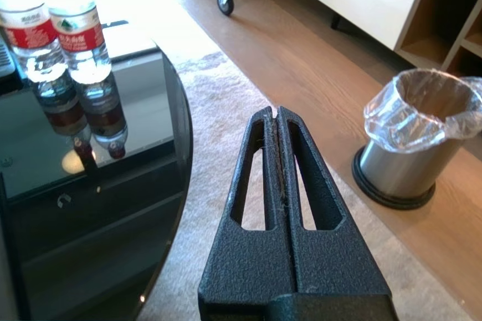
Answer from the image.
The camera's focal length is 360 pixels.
Would someone who claims the trash bin at column 458, row 102 lies right of the image centre be mistaken?
no
If the trash bin at column 458, row 102 were pushed directly toward the centre of the photo, which way would it move in the image, right or left?
left
